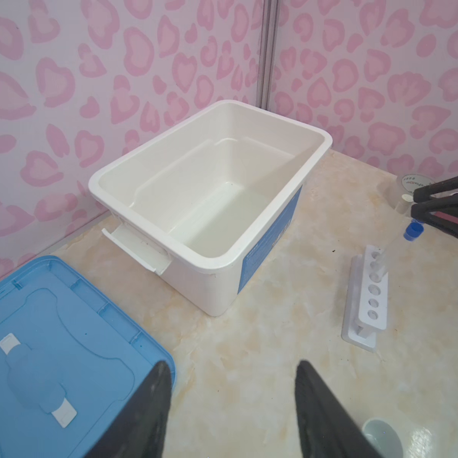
Should the robot shift its gripper right or left to close the space between the gripper and the blue-capped tube at <413, 231>? Return JSON.
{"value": "right"}
Image-space vertical direction needed to move the white rack at <367, 302> onto the blue-capped tube at <413, 231>: up or down? Return JSON.
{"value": "up"}
Is the gripper located right or left of the white rack at <367, 302> in the camera view? Return JSON.
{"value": "left"}
